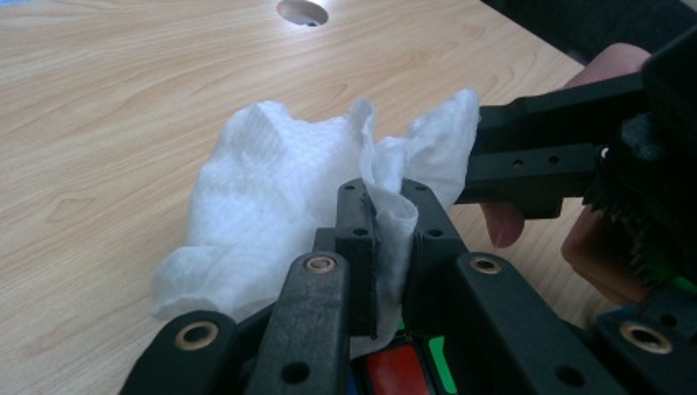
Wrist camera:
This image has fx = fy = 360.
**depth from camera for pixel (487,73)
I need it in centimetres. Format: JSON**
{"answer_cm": 35}

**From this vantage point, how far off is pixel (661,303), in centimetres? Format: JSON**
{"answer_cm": 9}

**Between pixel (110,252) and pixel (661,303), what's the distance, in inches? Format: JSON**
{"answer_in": 8}

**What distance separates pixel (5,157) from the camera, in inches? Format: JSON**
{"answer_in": 7}

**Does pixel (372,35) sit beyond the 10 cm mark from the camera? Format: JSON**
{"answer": true}

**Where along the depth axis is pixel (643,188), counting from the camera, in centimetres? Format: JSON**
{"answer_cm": 10}

